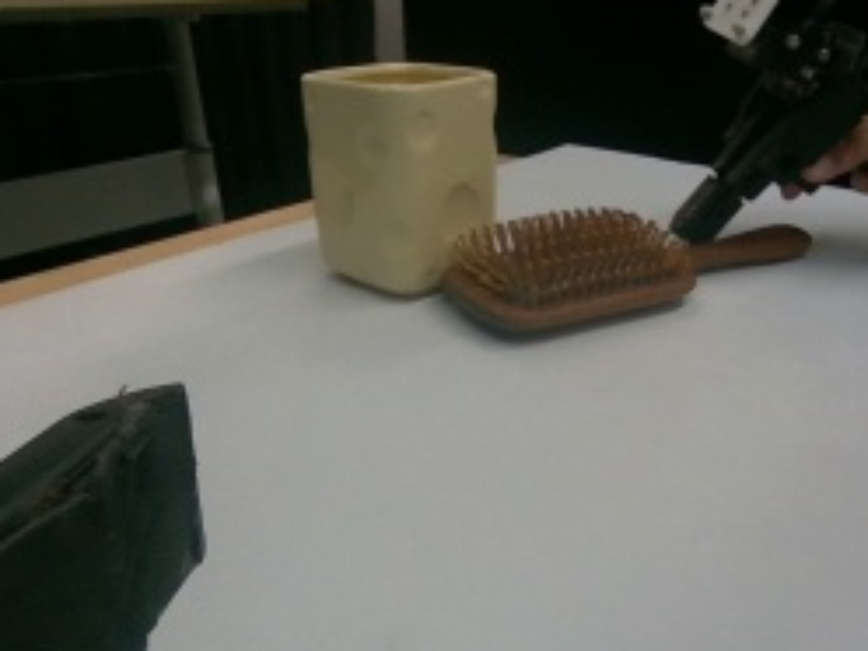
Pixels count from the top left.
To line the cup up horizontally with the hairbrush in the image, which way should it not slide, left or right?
left
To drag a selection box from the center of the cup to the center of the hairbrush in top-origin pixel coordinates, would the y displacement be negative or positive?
positive
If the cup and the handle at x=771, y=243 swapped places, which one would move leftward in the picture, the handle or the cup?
the handle
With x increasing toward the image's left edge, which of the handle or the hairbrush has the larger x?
the hairbrush
